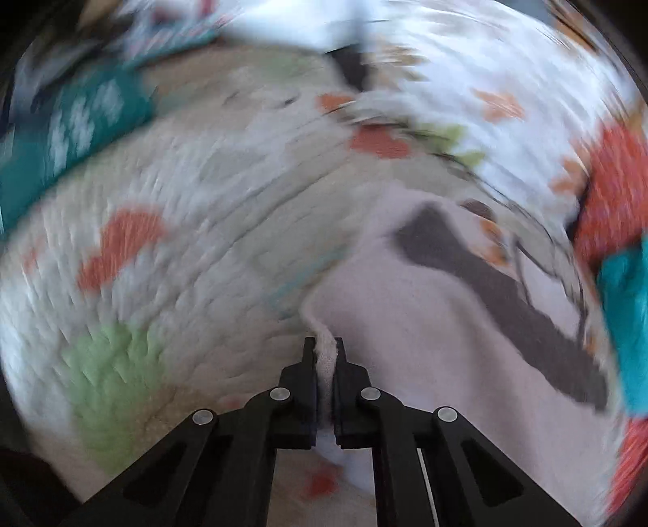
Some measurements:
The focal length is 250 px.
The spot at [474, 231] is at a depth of 8.8 inches.
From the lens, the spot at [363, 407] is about 2.8 inches away.
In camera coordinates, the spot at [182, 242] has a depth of 6.3 inches.
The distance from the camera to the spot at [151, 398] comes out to 4.0 inches.
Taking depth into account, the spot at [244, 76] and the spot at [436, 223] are 17.0 inches apart.
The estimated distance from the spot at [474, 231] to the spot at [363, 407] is 9.0 inches.
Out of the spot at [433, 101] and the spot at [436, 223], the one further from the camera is the spot at [433, 101].
